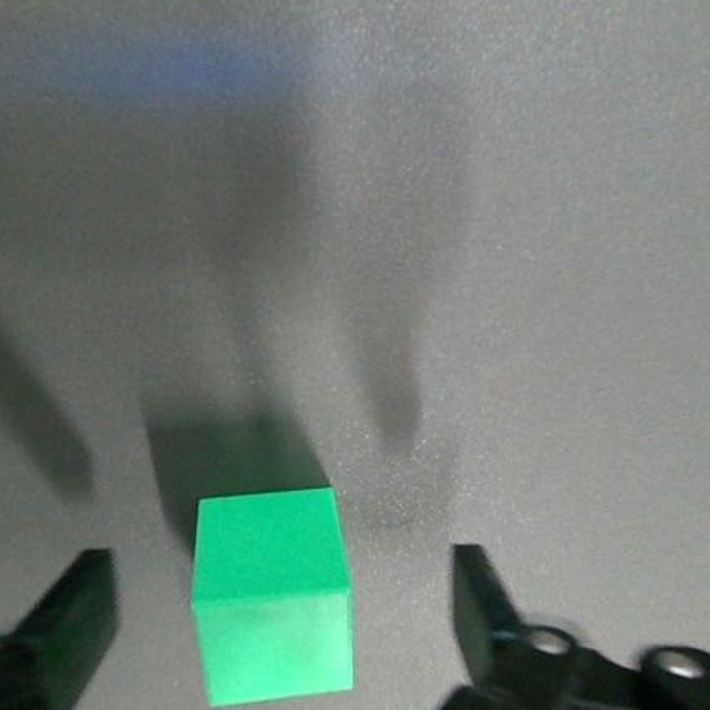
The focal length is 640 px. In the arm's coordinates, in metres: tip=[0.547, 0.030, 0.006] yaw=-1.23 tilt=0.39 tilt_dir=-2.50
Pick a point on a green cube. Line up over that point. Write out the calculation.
Green cube: pixel (274, 594)
Where the gripper would land: (285, 593)
Error right in the picture ~ -0.003 m
Error up in the picture ~ 0.025 m
Picture right, in the arm's axes = (cos(yaw), sin(yaw)) = (cos(-1.23), sin(-1.23)) = (0.334, -0.942)
Picture up, in the arm's axes = (-sin(yaw), cos(yaw)) = (0.942, 0.334)
Move = error right * picture right + error up * picture up = -0.003 * (0.334, -0.942) + 0.025 * (0.942, 0.334) = (0.023, 0.011) m
Goal = tip + move = (0.547, 0.030) + (0.023, 0.011) = (0.570, 0.041) m
Distance to move = sqrt(0.023**2 + 0.011**2) = 0.025 m
Already lined up (within 0.02 m)? 0.025 >= 0.02, so no
